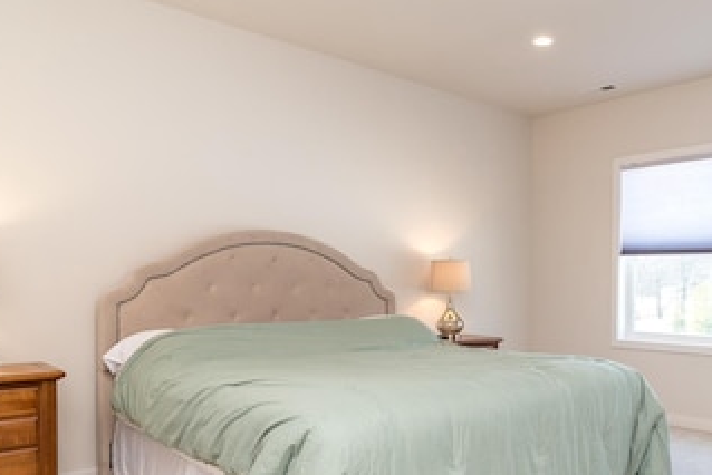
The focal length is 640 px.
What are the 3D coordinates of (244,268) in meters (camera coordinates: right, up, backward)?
(-0.64, -0.20, -3.92)

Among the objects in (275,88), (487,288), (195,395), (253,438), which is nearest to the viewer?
(253,438)

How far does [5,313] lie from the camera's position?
329 centimetres

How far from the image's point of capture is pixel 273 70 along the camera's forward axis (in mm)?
4246

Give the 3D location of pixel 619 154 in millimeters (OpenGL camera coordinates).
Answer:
(2167, 669, -5115)

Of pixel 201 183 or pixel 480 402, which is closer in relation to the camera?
pixel 480 402

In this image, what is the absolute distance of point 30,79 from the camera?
3439 millimetres

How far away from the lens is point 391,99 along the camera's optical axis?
4.85 m

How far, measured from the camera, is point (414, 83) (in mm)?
4987

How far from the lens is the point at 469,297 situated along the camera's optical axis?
5.30 metres

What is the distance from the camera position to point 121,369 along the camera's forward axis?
3.30 metres

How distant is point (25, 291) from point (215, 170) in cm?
121

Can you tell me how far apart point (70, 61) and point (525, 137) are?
3.74 meters

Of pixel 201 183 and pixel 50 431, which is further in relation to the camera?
pixel 201 183

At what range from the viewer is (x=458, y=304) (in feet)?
17.2

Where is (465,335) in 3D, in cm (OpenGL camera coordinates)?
(91, -81, -513)

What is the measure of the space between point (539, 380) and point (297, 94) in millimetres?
2592

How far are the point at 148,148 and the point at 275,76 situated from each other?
96 cm

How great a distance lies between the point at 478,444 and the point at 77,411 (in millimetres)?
2245

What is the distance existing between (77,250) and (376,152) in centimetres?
211

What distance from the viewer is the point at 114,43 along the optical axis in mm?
3689

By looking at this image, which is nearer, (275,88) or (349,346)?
(349,346)

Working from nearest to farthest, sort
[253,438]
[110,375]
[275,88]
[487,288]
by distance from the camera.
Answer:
1. [253,438]
2. [110,375]
3. [275,88]
4. [487,288]
